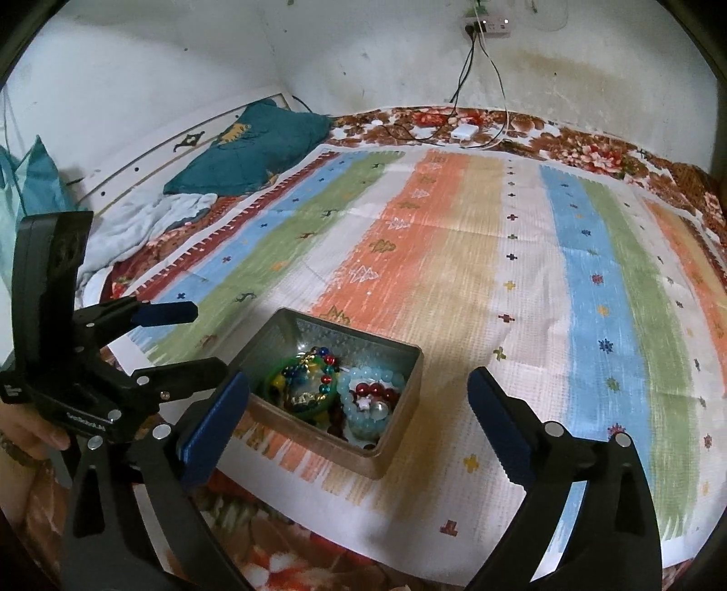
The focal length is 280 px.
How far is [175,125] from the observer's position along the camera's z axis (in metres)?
0.711

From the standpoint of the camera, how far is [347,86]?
3.247 feet

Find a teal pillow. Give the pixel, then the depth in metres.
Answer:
[255,146], 0.764 metres

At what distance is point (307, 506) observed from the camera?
17.8cm

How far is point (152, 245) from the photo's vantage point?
1.812 feet

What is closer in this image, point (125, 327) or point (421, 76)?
point (125, 327)

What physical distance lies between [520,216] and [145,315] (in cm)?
54.6

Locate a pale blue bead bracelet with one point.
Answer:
(368, 409)

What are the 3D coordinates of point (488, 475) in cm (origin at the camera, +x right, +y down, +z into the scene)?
(9.9, 13.9, 17.0)

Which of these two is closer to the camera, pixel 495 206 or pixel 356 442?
pixel 356 442

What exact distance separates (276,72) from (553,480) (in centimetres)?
156.9

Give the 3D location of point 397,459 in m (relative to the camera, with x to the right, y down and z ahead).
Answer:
(0.029, 0.133, 0.201)

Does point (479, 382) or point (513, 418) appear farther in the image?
point (479, 382)

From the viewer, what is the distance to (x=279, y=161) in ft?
2.501

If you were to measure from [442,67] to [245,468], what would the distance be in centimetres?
125.8

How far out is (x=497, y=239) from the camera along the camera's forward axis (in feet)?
1.280

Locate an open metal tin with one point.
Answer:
[400,437]

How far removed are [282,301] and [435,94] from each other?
3.414 ft

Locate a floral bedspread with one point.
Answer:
(591,150)

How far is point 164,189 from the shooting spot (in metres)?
0.721

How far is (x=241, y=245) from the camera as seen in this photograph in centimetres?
50.2
